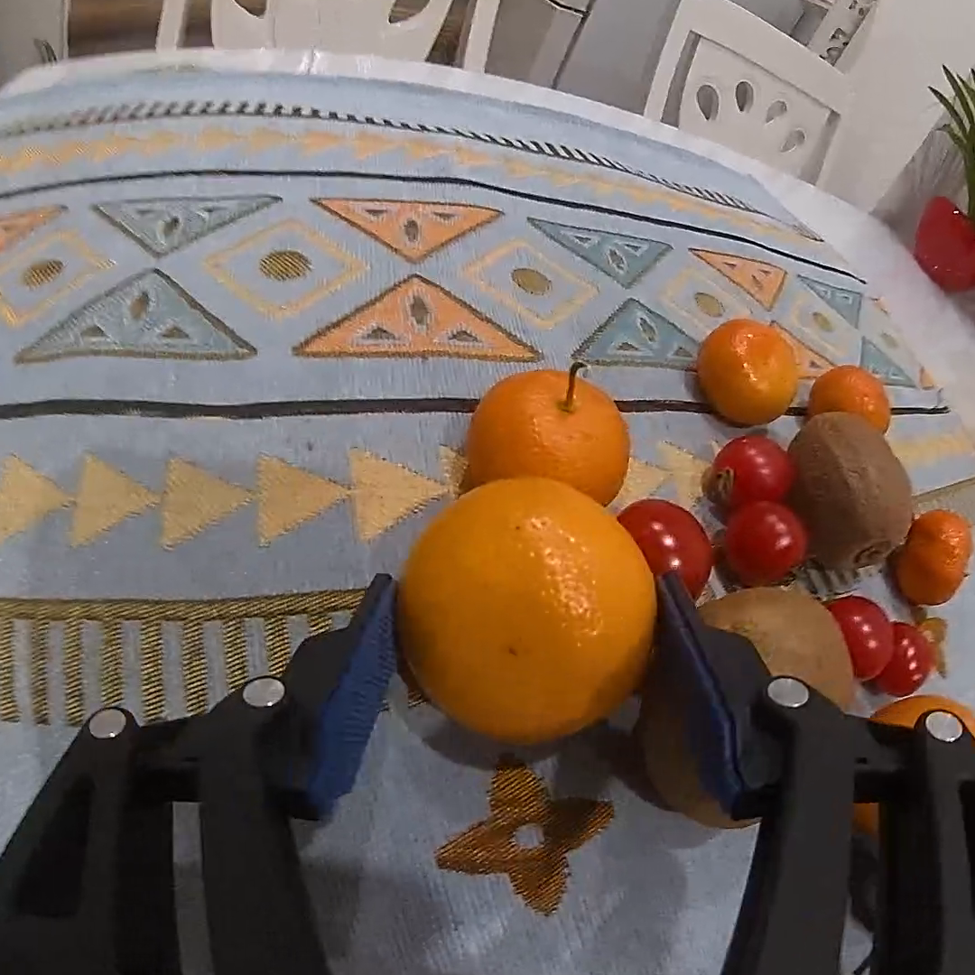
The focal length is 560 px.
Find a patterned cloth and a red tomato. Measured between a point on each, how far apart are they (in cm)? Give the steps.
Patterned cloth: pixel (150, 362), depth ≈ 14.3 cm
Red tomato: pixel (666, 533), depth ≈ 14.0 cm
Offset in the image plane ≈ 16.0 cm
Depth offset = 14.3 - 14.0 = 0.3 cm
Distance = √(offset in the image plane² + depth offset²) = √(16.0² + 0.3²) = 16.0 cm
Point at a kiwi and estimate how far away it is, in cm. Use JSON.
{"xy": [851, 484], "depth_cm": 16.7}
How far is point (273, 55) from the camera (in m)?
0.34
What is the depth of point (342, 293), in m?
0.19
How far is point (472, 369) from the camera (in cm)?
18.8
